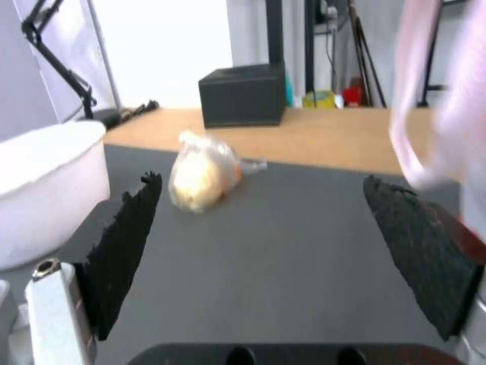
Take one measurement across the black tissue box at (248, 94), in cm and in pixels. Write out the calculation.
Physical span ≈ 21.2 cm
Opposite edges: (200, 97), (285, 93)
Apparent span = √((285 − 200)² + (97 − 93)²) = 85 px
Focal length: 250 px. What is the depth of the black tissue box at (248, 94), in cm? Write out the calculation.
Distance from the camera = focal length × physical span / apparent span = 250 × 21.2 / 85 = 62.4 cm
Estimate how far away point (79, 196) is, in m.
0.351
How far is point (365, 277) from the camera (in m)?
0.242
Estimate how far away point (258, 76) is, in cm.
57.5
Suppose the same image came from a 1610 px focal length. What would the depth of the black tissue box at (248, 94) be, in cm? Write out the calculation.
Distance from the camera = focal length × physical span / apparent span = 1610 × 21.2 / 85 = 401.6 cm
